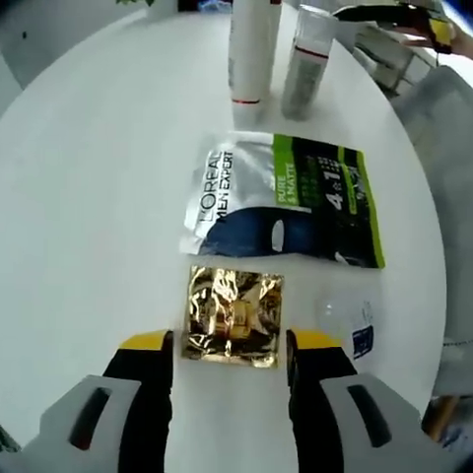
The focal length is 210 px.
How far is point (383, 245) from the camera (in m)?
0.14
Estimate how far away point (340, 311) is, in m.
0.13
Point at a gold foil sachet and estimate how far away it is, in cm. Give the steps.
Location: (235, 305)
Endpoints: (186, 312), (279, 321)
Size in pixels = sqrt((279 - 186)^2 + (321 - 312)^2) = 93 px
Physical size ≈ 6.1 cm
Distance = focal length * physical size / size in pixels = 210 * 6.1 / 93 = 13.8 cm
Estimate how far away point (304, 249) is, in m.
0.14
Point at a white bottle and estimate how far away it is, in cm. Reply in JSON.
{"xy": [298, 91], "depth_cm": 14.1}
